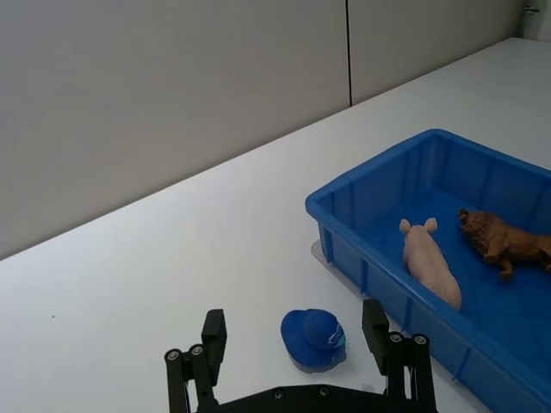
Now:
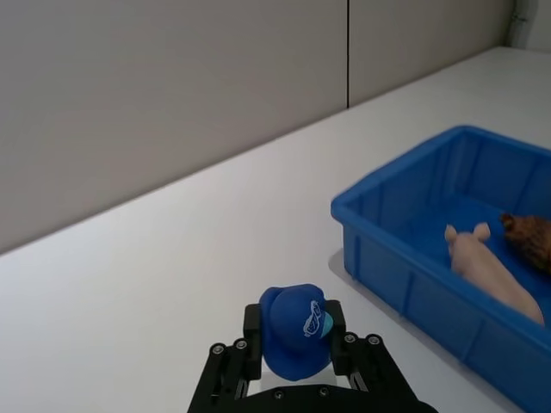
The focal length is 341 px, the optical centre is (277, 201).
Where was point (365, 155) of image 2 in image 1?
[358, 152]
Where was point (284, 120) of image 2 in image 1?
[289, 120]
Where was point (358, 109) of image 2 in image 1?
[360, 107]
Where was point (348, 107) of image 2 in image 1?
[351, 105]
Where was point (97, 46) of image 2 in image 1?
[123, 66]
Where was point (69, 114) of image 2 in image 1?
[102, 123]
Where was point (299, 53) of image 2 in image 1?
[300, 59]
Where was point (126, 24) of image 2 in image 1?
[146, 46]
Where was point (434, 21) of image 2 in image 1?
[437, 19]
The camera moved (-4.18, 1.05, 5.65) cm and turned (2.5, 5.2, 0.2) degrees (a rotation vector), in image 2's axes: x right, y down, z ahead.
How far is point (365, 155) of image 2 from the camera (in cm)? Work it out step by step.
Match in image 1: (358, 152)
Lens distortion: small
With the camera's turn undone = (358, 152) rotated by (-2.5, -5.2, -0.2) degrees = (325, 168)
Disparity in x = 325 − 365 = -40 px
Pixels from centre = 325 − 277 = 48 px
Depth = (focal length × move right − pixels from centre × move ahead) / disparity = (341 × (-4.18) − 48 × 5.65) / (-40) = (-1425.38 − 271.2) / (-40) = -1696.58 / (-40) = 42.4 cm
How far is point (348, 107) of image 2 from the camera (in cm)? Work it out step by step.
Match in image 1: (351, 105)
Lens distortion: small
With the camera's turn undone = (351, 105) rotated by (-2.5, -5.2, -0.2) degrees = (318, 122)
Disparity in x = 318 − 348 = -30 px
Pixels from centre = 318 − 277 = 41 px
Depth = (focal length × move right − pixels from centre × move ahead) / disparity = (341 × (-4.18) − 41 × 5.65) / (-30) = (-1425.38 − 231.65) / (-30) = -1657.03 / (-30) = 55.2 cm
